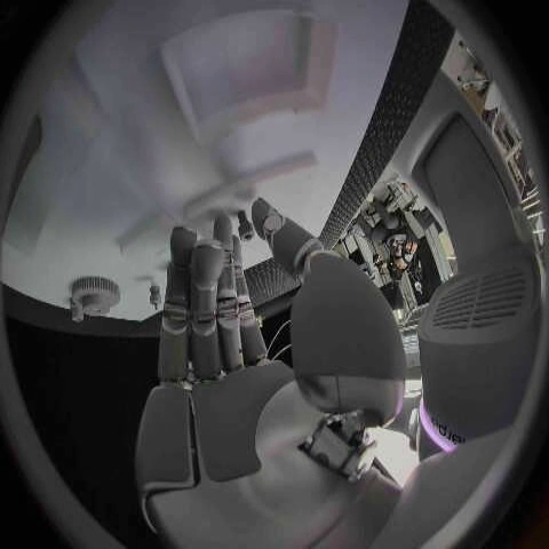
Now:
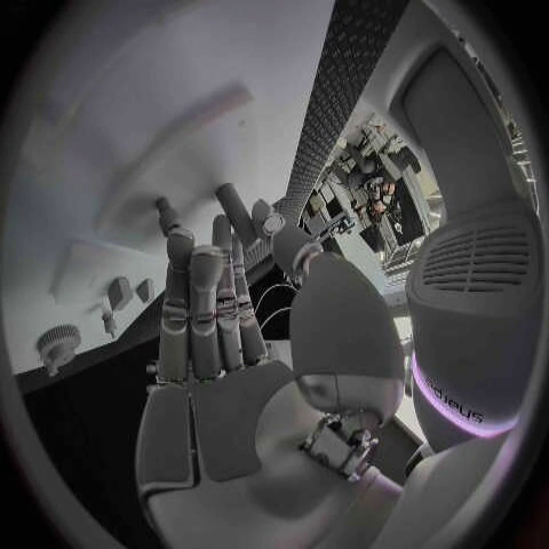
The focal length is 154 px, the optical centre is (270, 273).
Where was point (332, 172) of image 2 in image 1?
[357, 224]
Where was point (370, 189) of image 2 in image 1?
[392, 246]
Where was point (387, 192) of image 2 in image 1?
[409, 251]
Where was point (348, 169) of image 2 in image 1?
[372, 223]
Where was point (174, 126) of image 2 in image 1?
[269, 164]
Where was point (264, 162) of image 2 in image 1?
[313, 206]
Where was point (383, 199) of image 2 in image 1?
[405, 257]
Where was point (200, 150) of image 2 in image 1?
[278, 186]
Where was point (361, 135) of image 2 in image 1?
[388, 191]
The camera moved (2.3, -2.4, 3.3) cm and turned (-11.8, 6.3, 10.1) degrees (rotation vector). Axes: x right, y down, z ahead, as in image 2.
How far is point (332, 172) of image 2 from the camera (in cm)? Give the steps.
Match in image 1: (357, 224)
Lens distortion: too large to triangulate
Estimated depth ≈ 208.0 cm
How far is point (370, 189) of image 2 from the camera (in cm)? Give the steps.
Match in image 1: (392, 246)
Lens distortion: too large to triangulate
Estimated depth ≈ 210.1 cm
